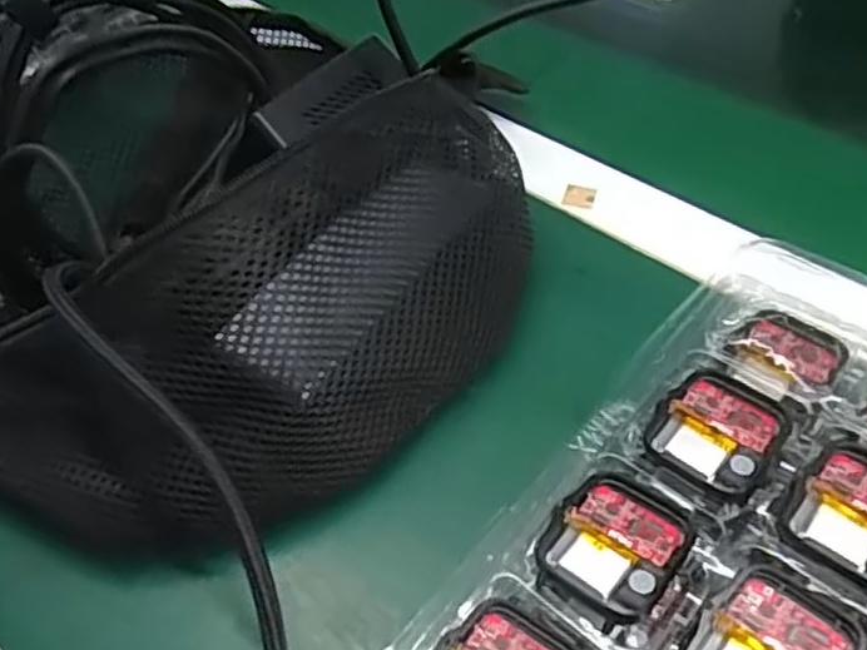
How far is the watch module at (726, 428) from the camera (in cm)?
26.6
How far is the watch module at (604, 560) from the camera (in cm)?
24.1
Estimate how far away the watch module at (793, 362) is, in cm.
28.9
